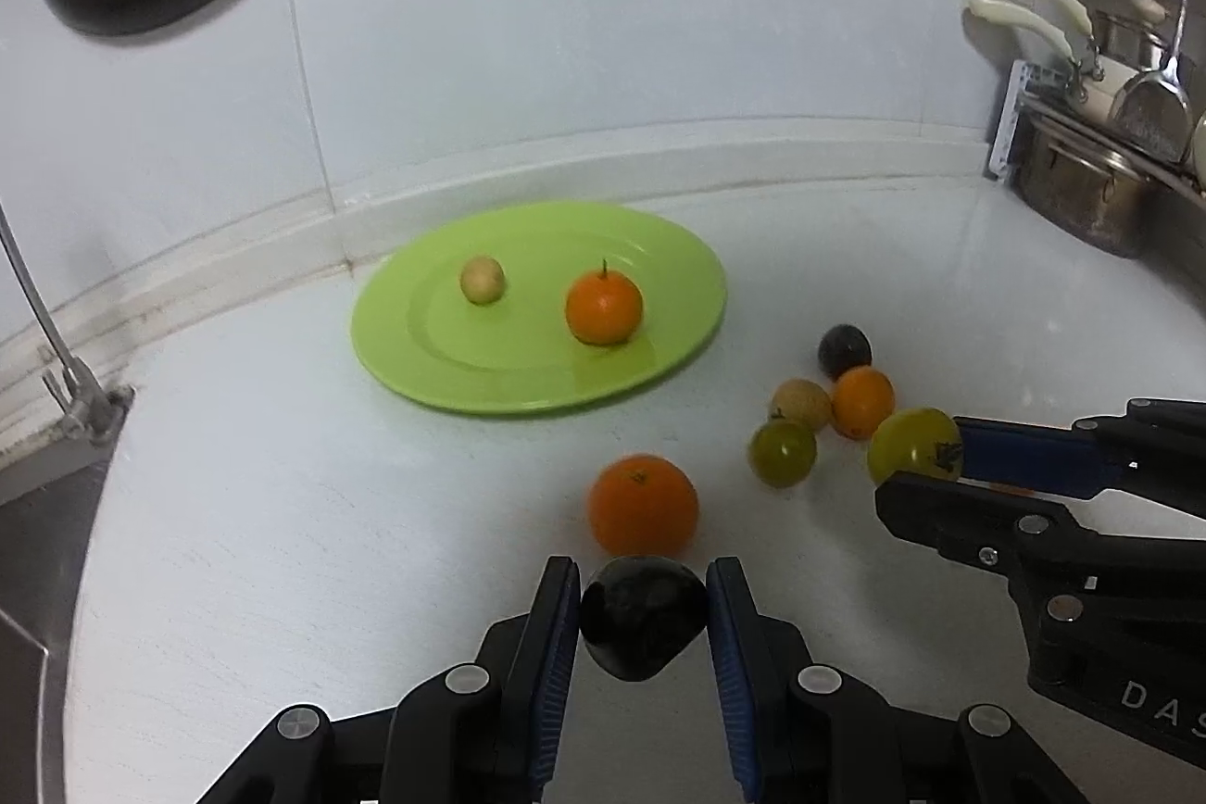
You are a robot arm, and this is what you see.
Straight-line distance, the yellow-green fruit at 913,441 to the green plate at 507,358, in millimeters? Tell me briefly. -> Approximately 209 millimetres.
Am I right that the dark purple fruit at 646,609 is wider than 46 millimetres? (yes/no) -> no
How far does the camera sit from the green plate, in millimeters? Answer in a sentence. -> I'd estimate 288 millimetres.
